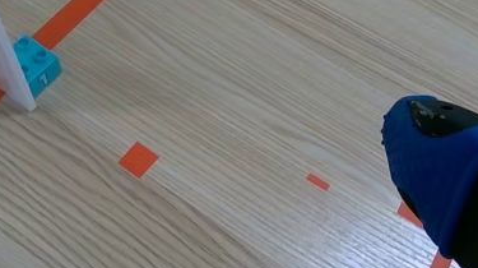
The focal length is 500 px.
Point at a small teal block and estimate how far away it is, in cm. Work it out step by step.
Pixel: (38, 63)
Opposite edges: (29, 37), (49, 85)
Span in the image = √((49 − 29)² + (85 − 37)²) = 52 px
True span ≈ 3.6 cm
Distance = focal length × true span / span in the image = 500 × 3.6 / 52 = 34.6 cm
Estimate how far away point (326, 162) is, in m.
0.340
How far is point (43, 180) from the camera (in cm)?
31.7
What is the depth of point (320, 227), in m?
0.319
